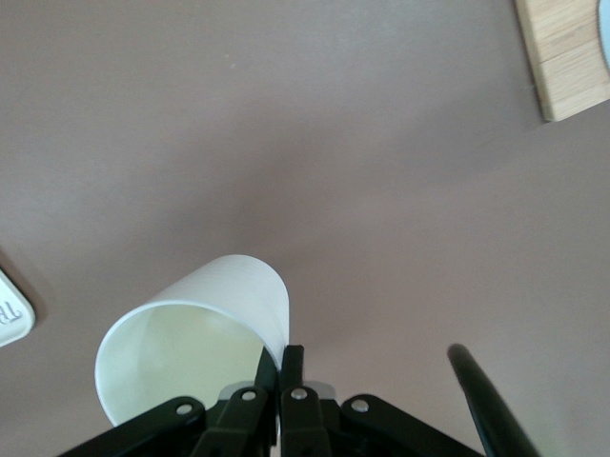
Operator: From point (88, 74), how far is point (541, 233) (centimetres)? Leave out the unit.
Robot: 46.8
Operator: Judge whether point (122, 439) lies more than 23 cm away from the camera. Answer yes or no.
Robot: no
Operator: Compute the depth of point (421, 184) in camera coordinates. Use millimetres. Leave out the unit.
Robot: 364
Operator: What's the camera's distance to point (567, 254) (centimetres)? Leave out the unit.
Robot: 39.1
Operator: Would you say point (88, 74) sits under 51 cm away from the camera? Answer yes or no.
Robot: yes
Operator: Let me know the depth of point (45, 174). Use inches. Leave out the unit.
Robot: 14.3
